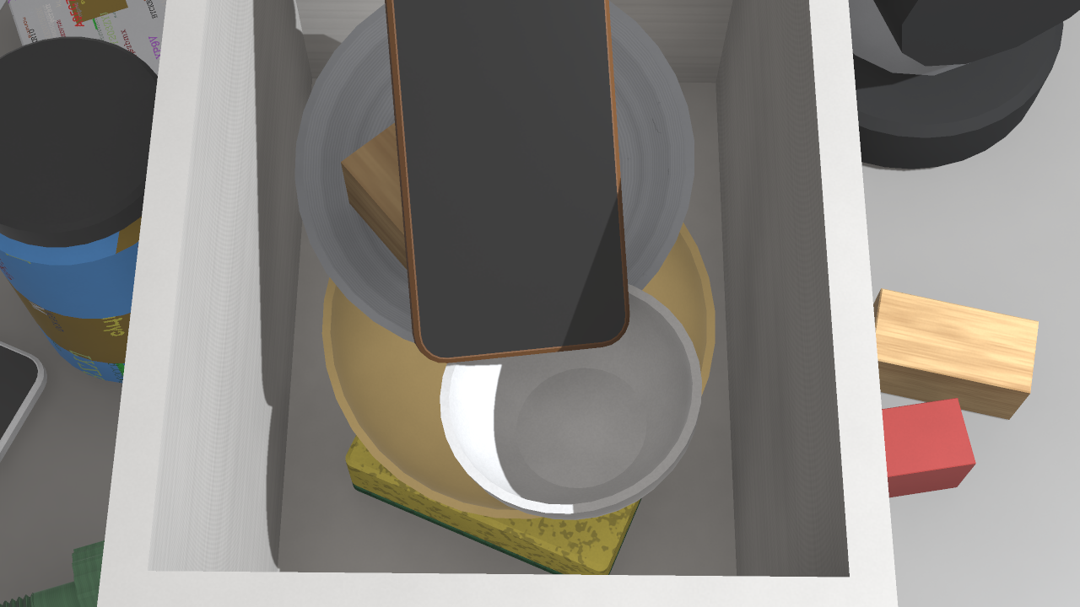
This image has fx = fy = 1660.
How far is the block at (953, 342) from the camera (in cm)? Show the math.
Physical size ~ 3.9 cm
Edge pixels: (941, 400), (961, 305)
Apparent size = sqrt((961 - 941)**2 + (400 - 305)**2) = 97 px
Distance from the camera = focal length * physical size / apparent size = 1660 * 3.9 / 97 = 66.7 cm
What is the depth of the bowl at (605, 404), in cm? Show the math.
Physical size ~ 8.2 cm
Edge pixels: (463, 467), (699, 364)
Apparent size = sqrt((699 - 463)**2 + (467 - 364)**2) = 257 px
Distance from the camera = focal length * physical size / apparent size = 1660 * 8.2 / 257 = 53.0 cm
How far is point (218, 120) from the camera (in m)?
0.507
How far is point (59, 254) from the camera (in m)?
0.562
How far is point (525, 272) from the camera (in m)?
0.532
